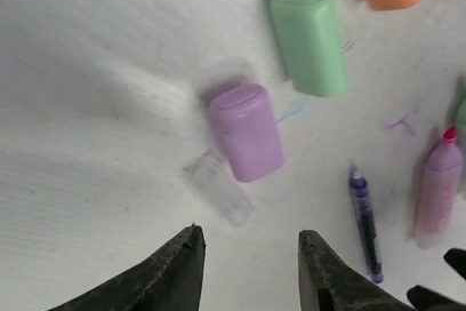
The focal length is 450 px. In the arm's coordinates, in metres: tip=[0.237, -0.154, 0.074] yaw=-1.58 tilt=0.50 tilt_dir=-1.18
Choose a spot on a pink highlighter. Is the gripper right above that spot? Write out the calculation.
Pink highlighter: at (242, 114)
Going straight down, the gripper lands at: (190, 147)
Error right in the image: about 0.017 m
Error up in the image: about 0.021 m
Image right, in the arm's axes = (cos(yaw), sin(yaw)) = (cos(-1.58), sin(-1.58)) = (-0.009, -1.000)
Image up, in the arm's axes = (-sin(yaw), cos(yaw)) = (1.000, -0.009)
Move = error right * image right + error up * image up = 0.017 * (-0.009, -1.000) + 0.021 * (1.000, -0.009) = (0.021, -0.017) m
Target = tip + move = (0.237, -0.154) + (0.021, -0.017) = (0.258, -0.171) m
Distance to move = sqrt(0.021^2 + (-0.017)^2) = 0.027 m
Lined up (within 0.02 m)? 0.027 >= 0.02, so no
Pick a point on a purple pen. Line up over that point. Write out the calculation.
Purple pen: at (359, 184)
Going straight down, the gripper lands at: (190, 147)
Error right in the image: about 0.089 m
Error up in the image: about -0.048 m
Image right, in the arm's axes = (cos(yaw), sin(yaw)) = (cos(-1.58), sin(-1.58)) = (-0.009, -1.000)
Image up, in the arm's axes = (-sin(yaw), cos(yaw)) = (1.000, -0.009)
Move = error right * image right + error up * image up = 0.089 * (-0.009, -1.000) + (-0.048) * (1.000, -0.009) = (-0.049, -0.089) m
Target = tip + move = (0.237, -0.154) + (-0.049, -0.089) = (0.188, -0.243) m
Distance to move = sqrt((-0.049)^2 + (-0.089)^2) = 0.102 m
Lined up already (within 0.02 m)? 0.102 >= 0.02, so no
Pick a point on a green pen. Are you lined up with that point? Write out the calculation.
Green pen: at (303, 12)
Going straight down, the gripper lands at: (190, 147)
Error right in the image: about 0.040 m
Error up in the image: about 0.056 m
Image right, in the arm's axes = (cos(yaw), sin(yaw)) = (cos(-1.58), sin(-1.58)) = (-0.009, -1.000)
Image up, in the arm's axes = (-sin(yaw), cos(yaw)) = (1.000, -0.009)
Move = error right * image right + error up * image up = 0.040 * (-0.009, -1.000) + 0.056 * (1.000, -0.009) = (0.056, -0.041) m
Target = tip + move = (0.237, -0.154) + (0.056, -0.041) = (0.293, -0.195) m
Distance to move = sqrt(0.056^2 + (-0.041)^2) = 0.069 m
Lined up (within 0.02 m)? 0.069 >= 0.02, so no
